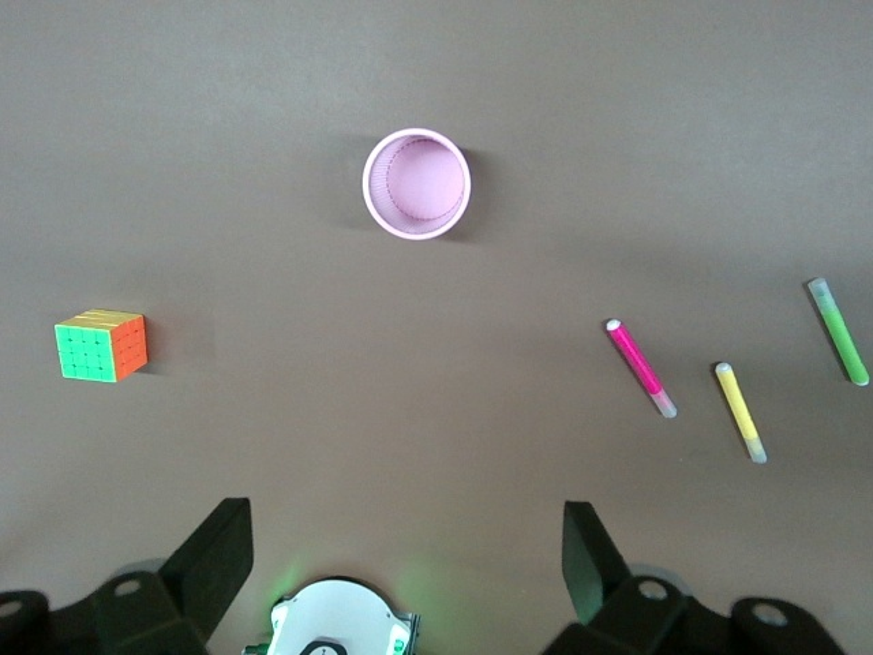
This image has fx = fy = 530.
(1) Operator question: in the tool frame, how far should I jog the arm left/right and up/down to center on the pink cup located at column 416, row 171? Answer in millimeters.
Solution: left by 14mm, up by 190mm
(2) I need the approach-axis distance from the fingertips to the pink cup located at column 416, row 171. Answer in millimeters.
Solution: 378mm
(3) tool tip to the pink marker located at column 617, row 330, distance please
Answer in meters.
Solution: 0.444m
